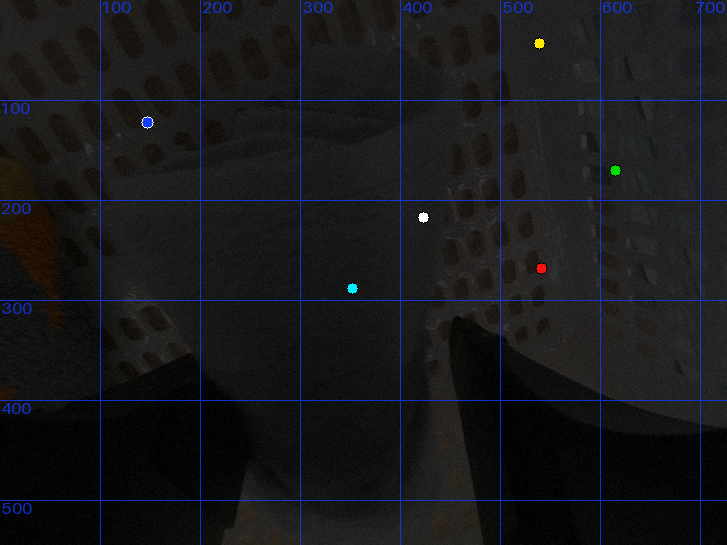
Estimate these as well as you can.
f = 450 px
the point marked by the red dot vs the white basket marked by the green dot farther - the point marked by the red dot
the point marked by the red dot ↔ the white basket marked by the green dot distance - 0.046 m
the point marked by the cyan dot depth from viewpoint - 0.090 m
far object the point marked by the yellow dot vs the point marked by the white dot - the point marked by the yellow dot
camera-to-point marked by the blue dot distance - 0.129 m
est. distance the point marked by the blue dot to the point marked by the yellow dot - 0.119 m
